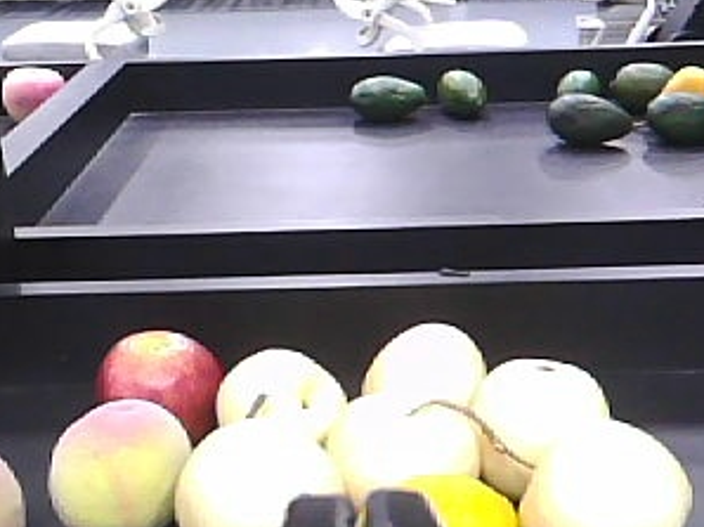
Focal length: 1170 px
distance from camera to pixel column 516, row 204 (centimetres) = 114
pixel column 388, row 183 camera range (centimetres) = 123
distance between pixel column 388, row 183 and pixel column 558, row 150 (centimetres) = 22
